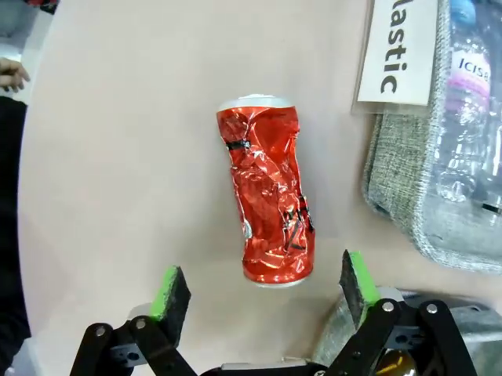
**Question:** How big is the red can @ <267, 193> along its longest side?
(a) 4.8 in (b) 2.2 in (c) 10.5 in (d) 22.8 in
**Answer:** a

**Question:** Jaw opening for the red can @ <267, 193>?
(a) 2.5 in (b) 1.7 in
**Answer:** b

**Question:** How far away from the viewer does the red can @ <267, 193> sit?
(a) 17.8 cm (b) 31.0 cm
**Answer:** a

